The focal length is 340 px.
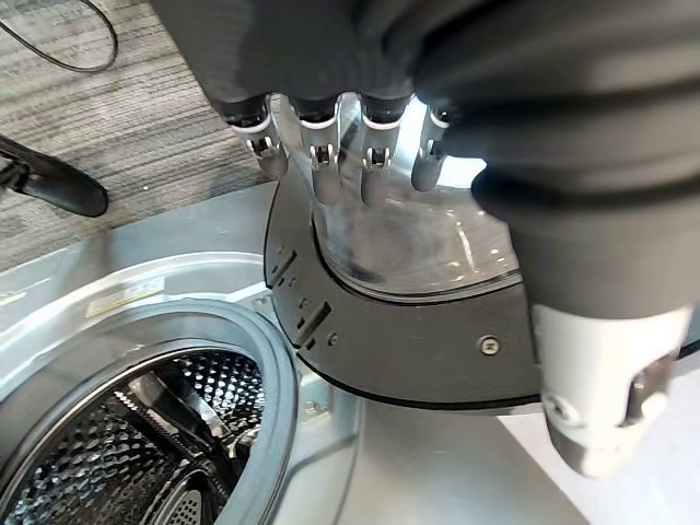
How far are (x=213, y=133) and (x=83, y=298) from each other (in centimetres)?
31.6

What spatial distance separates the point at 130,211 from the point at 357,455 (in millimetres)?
570

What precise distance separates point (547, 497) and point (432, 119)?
20.9 cm

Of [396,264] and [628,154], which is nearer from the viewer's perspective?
[628,154]

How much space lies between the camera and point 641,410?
64 millimetres

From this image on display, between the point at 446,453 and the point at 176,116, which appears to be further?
the point at 176,116

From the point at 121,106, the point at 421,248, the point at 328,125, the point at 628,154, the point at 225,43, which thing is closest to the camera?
the point at 628,154

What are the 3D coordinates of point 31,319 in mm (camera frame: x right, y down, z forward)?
(-389, 45, 406)

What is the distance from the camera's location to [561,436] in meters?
0.077

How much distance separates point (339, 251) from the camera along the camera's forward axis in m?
0.251

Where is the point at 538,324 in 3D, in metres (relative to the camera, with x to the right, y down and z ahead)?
(0.035, 0.008, 0.066)

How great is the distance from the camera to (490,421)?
227 mm

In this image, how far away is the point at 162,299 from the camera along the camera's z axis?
40.4 centimetres

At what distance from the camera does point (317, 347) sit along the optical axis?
9.64 inches

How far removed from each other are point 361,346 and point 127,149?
557mm

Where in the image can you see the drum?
(130, 439)

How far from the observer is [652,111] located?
3.8 centimetres

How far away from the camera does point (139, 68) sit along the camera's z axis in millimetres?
527
